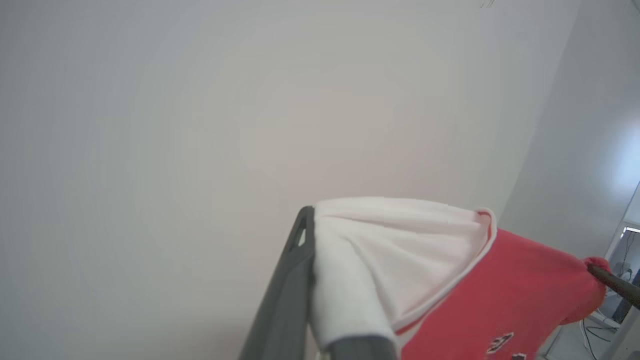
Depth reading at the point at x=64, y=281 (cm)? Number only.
29.9

